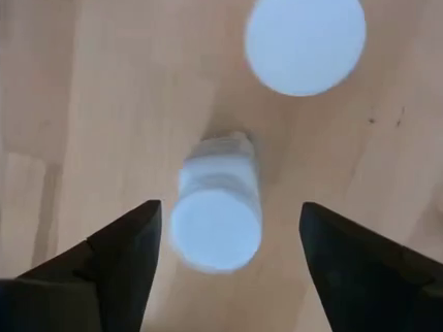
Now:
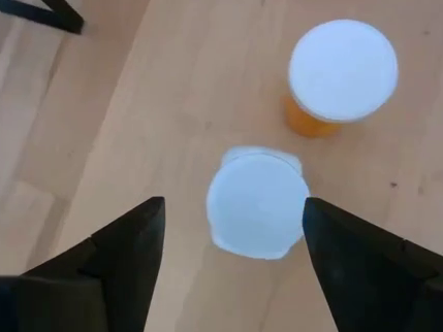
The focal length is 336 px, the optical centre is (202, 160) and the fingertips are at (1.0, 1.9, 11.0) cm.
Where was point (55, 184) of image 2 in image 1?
[43, 150]
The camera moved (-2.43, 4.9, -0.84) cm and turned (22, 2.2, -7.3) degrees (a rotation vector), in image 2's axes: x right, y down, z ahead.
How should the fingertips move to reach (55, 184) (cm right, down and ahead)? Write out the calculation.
In image 1: (43, 150)
Lens distortion: small
With the camera's turn undone = (43, 150) rotated by (-22, -2.2, 7.3) degrees = (12, 262)
Parallax in y = 262 - 184 = 78 px
Pixels from centre = 262 - 160 = 102 px
Depth = (focal length * move down - pixels from centre * move ahead) / parallax = (336 * 4.9 - 102 * (-0.84)) / 78 = (1646.4 - (-85.68)) / 78 = 1732.08 / 78 = 22.2 cm
Right of the camera = (x - centre x) * depth / focal length = (55 - 202) * 22.2 / 336 = -9.7 cm
Down from the camera = (y - centre y) * depth / focal length = (184 - 160) * 22.2 / 336 = 1.6 cm
From the fingertips = (right, down, depth) - fingertips = (-9.7, 1.6, 22.2) - (1.0, 1.9, 11.0) = (-10.7, -0.3, 11.2) cm
Between the fingers? no
